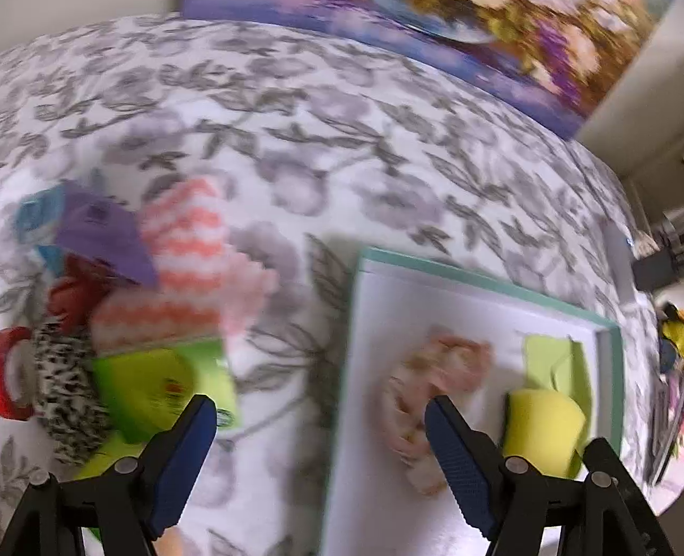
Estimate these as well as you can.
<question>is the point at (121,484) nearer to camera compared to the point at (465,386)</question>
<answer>yes</answer>
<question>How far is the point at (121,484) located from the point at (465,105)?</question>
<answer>43.7 cm</answer>
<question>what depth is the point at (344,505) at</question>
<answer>16.0 cm</answer>
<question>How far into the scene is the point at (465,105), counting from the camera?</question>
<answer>33.7 cm</answer>
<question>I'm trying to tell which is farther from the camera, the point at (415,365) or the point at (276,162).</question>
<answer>the point at (276,162)</answer>
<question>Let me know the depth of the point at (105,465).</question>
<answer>11.1 cm</answer>
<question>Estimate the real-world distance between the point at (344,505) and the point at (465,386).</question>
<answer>10.2 cm</answer>
